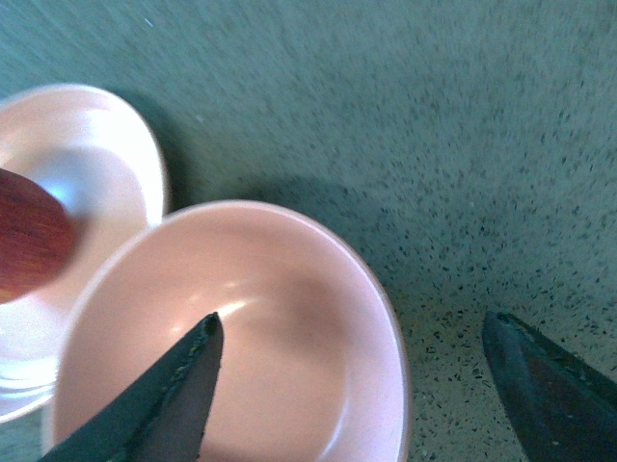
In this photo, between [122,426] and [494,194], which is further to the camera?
[494,194]

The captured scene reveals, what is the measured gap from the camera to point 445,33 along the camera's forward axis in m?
0.217

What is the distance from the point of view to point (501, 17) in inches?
8.28

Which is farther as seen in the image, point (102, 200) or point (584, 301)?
point (102, 200)

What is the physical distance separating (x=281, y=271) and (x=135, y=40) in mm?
230

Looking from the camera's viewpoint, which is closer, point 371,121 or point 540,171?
point 540,171

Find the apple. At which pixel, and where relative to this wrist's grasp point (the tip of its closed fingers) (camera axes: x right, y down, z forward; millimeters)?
[30, 245], offset (-158, -17, 104)

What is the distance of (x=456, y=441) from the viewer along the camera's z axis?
16.0 cm

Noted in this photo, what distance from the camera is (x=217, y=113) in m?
0.247

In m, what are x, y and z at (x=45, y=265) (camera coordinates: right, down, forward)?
(-0.150, 0.017, 0.216)

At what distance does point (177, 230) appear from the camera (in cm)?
16.5

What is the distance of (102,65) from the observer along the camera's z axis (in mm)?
292

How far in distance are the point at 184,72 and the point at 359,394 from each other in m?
0.236

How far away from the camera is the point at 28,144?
0.265 metres

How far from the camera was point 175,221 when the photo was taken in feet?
0.529

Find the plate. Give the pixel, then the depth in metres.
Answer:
(86, 154), 0.257 metres

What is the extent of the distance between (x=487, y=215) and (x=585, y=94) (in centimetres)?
7.7

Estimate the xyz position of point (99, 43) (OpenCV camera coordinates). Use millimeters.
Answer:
(-165, -152, 300)

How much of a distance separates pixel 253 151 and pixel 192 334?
0.161 m
